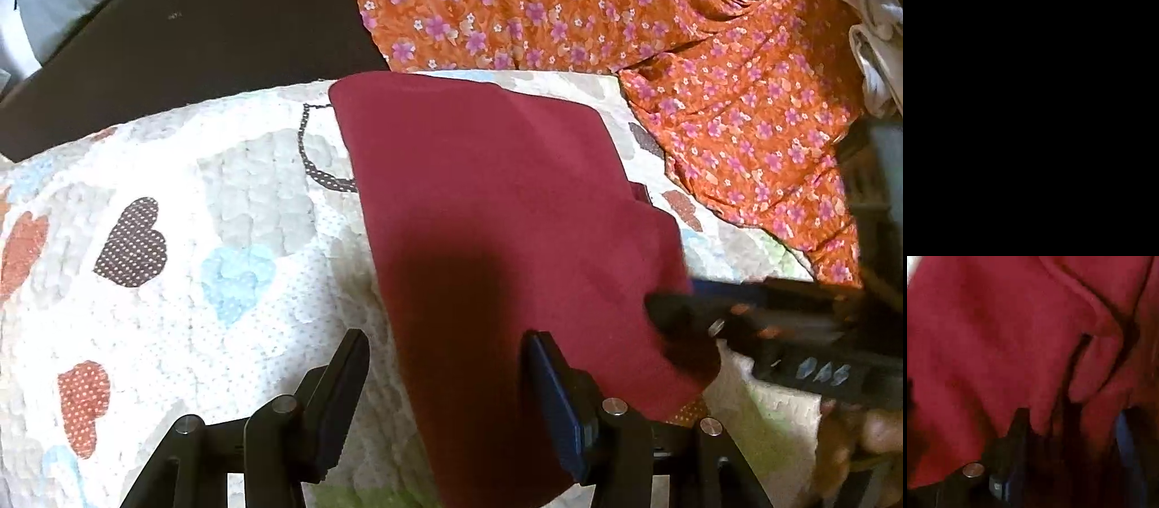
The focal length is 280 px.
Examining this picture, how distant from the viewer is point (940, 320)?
6.34 inches

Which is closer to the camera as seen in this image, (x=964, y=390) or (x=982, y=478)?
(x=982, y=478)

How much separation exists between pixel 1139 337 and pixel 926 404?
0.120 meters

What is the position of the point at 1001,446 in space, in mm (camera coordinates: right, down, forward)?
(-11, 22, 94)

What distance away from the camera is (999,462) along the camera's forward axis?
0.086 meters

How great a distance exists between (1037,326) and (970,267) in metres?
0.071

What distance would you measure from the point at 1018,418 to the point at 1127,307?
0.079m

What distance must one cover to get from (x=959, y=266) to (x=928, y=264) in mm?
31

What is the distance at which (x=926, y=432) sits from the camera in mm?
147

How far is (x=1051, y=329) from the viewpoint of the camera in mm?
133

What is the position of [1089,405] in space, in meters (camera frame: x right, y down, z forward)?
(0.025, 0.011, 0.123)

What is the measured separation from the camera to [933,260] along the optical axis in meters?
0.180

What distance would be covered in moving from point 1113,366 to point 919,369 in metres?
0.110

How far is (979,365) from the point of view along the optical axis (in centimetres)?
14.6

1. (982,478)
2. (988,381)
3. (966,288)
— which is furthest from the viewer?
(966,288)

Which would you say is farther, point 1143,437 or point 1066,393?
point 1066,393

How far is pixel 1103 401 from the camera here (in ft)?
0.398

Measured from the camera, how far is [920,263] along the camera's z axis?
18.8cm

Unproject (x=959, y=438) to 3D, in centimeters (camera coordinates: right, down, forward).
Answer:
(-3.8, 2.9, 13.8)

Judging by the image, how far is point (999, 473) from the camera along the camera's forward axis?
0.263ft

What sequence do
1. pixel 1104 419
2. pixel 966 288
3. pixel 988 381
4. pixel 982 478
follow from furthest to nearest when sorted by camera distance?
pixel 966 288
pixel 988 381
pixel 1104 419
pixel 982 478

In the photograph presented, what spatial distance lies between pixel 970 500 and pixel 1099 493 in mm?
69
